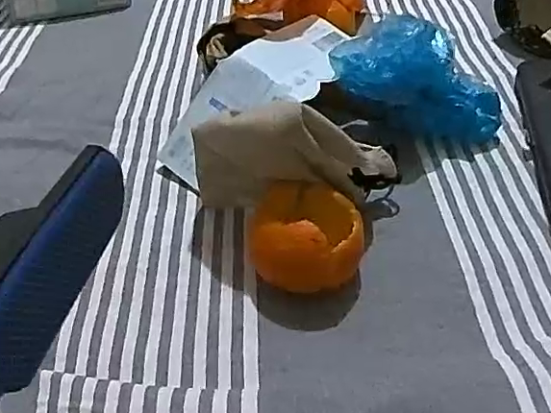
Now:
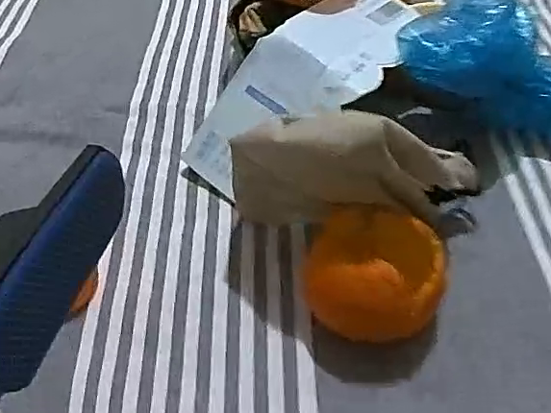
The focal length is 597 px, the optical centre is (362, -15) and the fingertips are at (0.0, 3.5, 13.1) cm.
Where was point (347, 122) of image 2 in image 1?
[277, 108]
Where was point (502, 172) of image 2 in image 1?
[425, 170]
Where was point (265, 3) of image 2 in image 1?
[228, 34]
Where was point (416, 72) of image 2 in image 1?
[347, 85]
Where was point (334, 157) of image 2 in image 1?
[268, 136]
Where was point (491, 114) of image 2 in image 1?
[414, 121]
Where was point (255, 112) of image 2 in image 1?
[213, 114]
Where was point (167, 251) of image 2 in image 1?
[143, 228]
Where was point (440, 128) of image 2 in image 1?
[372, 134]
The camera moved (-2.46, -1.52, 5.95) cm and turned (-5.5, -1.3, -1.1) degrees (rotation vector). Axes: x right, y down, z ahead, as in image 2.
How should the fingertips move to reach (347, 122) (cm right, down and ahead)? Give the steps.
Same point in image 1: (277, 108)
Lens distortion: small
Without the rotation = (277, 108) rotated by (5.5, 1.3, 1.1) degrees = (290, 47)
Shift in y = 47 - 122 = -75 px
Pixels from centre = 47 - (-15) = 62 px
Depth = (focal length * move down - pixels from centre * move ahead) / shift = (597 * (-1.52) - 62 * 5.95) / (-75) = (-907.44 - 368.9) / (-75) = -1276.34 / (-75) = 17.0 cm
Right of the camera = (x - centre x) * depth / focal length = (347 - 362) * 17.0 / 597 = -0.4 cm
Down from the camera = (y - centre y) * depth / focal length = (122 - (-15)) * 17.0 / 597 = 3.9 cm
From the fingertips = (right, down, depth) - fingertips = (-0.4, 3.9, 17.0) - (0.0, 3.5, 13.1) = (-0.4, 0.4, 3.9) cm
Would closing now pinch that exact spot? no
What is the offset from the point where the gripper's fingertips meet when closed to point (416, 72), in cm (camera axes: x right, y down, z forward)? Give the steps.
Same point in image 1: (347, 85)
Lens distortion: small
Without the rotation = (347, 85) rotated by (5.5, 1.3, 1.1) degrees = (359, 27)
Shift in x = 359 - 416 = -57 px
Pixels from centre = 359 - 362 = -3 px
Depth = (focal length * move right - pixels from centre * move ahead) / shift = (597 * (-2.46) - (-3) * 5.95) / (-57) = (-1468.62 - (-17.85)) / (-57) = -1450.77 / (-57) = 25.5 cm
Right of the camera = (x - centre x) * depth / focal length = (416 - 362) * 25.5 / 597 = 2.3 cm
Down from the camera = (y - centre y) * depth / focal length = (72 - (-15)) * 25.5 / 597 = 3.7 cm
From the fingertips = (right, down, depth) - fingertips = (2.3, 3.7, 25.5) - (0.0, 3.5, 13.1) = (2.3, 0.2, 12.4) cm
Would closing now pinch that exact spot? no
